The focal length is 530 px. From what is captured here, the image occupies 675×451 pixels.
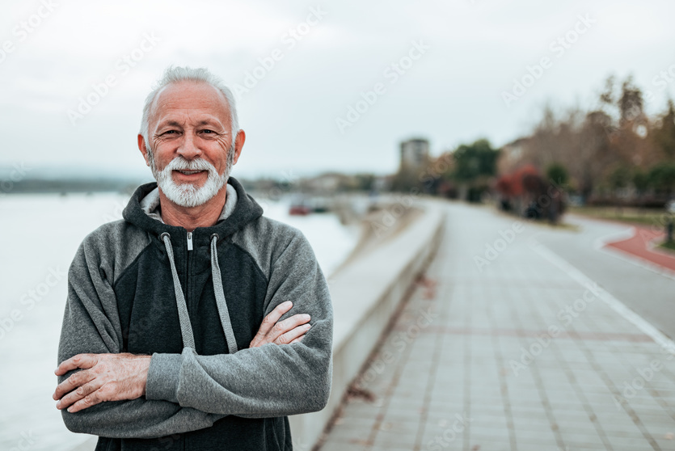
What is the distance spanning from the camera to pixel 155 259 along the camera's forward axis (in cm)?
166

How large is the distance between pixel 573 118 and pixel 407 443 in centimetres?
3389

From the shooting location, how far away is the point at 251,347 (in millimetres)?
1657

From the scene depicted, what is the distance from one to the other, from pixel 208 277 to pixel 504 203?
42.6m

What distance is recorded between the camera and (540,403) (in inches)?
185

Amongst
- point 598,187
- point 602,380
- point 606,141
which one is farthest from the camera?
point 598,187

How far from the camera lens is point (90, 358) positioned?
60.4 inches

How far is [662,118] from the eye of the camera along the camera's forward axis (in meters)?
6.48

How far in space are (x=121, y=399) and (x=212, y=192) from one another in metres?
0.66

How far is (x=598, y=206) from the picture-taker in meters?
28.3

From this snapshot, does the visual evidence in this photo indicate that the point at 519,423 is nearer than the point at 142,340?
No

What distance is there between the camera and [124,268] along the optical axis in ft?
5.42

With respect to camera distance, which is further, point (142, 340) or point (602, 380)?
point (602, 380)

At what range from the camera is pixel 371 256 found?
11.0 meters

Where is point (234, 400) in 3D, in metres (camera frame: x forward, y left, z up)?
(1.52, 0.29, -0.50)

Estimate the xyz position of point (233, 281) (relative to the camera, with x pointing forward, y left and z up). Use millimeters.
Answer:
(1691, 332, -178)

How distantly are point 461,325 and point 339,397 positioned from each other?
3.58 metres

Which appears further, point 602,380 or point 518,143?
point 518,143

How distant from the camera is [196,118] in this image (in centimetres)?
167

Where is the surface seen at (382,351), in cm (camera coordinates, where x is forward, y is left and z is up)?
(629, -53, -148)

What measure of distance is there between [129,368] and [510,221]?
33070 mm

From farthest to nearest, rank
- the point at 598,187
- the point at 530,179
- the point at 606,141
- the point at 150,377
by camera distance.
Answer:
the point at 530,179 > the point at 598,187 > the point at 606,141 > the point at 150,377

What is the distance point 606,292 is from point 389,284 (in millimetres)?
4982
